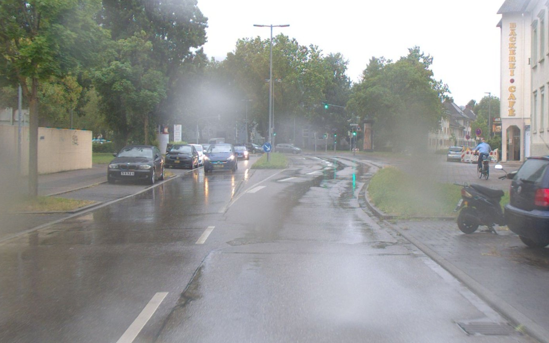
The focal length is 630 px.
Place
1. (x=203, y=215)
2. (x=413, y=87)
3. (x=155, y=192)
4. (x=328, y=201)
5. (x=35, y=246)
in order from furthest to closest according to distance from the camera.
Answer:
(x=413, y=87) > (x=155, y=192) > (x=328, y=201) > (x=35, y=246) > (x=203, y=215)

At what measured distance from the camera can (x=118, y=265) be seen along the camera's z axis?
8.37 m

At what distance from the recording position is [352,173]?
77.7 metres

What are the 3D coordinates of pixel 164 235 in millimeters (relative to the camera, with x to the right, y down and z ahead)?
(-1855, 1022, 10840)

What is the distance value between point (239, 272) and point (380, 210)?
23.3 feet

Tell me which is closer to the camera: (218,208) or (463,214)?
(463,214)

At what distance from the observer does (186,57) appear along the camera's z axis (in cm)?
6326

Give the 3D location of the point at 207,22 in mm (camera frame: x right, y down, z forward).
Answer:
(-6327, -13353, 59218)

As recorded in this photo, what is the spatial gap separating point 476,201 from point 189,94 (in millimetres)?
51458

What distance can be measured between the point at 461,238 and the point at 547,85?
2235cm

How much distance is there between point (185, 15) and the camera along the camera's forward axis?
5693 cm

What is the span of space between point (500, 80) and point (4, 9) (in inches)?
1814

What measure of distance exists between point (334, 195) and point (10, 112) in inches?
697

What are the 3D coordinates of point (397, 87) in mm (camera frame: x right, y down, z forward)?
(13862, -9022, 70652)

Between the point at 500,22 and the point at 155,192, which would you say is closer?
the point at 155,192

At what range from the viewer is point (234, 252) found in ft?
29.8

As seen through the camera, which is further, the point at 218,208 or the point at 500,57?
the point at 500,57

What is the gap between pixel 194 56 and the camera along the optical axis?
5923 cm

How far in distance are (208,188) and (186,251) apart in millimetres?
25187

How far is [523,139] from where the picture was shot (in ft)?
173

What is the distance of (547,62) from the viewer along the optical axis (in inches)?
1178

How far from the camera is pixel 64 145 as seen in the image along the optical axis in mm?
29349

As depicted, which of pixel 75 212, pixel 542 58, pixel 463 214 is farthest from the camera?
pixel 542 58
